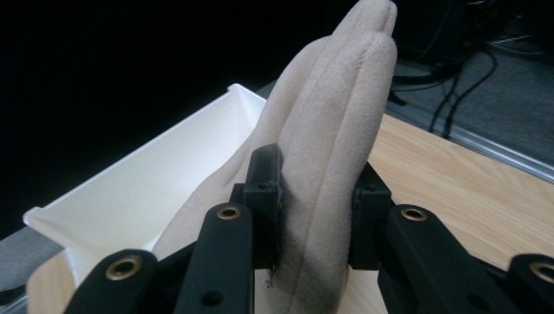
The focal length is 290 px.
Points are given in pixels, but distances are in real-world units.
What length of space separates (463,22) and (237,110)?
1.41 metres

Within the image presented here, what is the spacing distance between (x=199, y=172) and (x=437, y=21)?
1.40 meters

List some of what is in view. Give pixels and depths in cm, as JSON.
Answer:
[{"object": "white wall", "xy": [130, 196], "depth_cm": 36.4}]

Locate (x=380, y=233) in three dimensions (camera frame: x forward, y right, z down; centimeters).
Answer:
(7.4, 2.7, 2.0)

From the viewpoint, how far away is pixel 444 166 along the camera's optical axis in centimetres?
39.2

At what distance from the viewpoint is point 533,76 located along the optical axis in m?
1.37

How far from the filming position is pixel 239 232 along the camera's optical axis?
0.06 meters

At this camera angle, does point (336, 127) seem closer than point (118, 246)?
Yes

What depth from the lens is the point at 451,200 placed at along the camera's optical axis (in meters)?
0.36

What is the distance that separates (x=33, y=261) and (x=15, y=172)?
103.2 centimetres

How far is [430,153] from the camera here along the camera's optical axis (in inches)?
16.24

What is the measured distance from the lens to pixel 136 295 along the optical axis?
50mm

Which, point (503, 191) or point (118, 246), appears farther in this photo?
point (118, 246)

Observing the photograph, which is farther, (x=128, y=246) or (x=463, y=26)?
(x=463, y=26)

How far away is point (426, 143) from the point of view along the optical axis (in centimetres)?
42.8

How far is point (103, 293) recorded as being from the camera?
0.05m

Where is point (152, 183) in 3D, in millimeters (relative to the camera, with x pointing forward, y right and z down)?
(376, -165, 36)

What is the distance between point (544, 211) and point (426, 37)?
4.331ft
